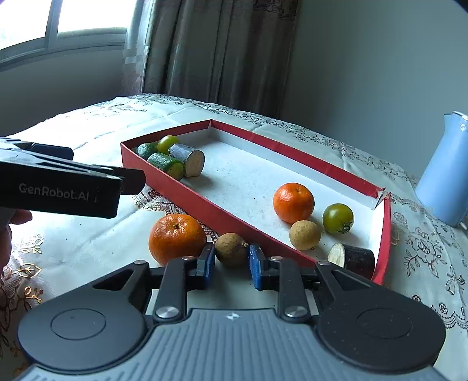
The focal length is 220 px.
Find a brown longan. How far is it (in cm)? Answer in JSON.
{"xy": [231, 248], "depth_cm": 14.7}
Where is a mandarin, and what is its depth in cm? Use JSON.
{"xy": [293, 202], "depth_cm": 21.3}
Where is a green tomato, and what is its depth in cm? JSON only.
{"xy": [338, 218], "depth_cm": 20.6}
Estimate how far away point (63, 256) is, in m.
0.137
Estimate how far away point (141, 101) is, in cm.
57.1
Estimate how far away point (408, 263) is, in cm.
19.6
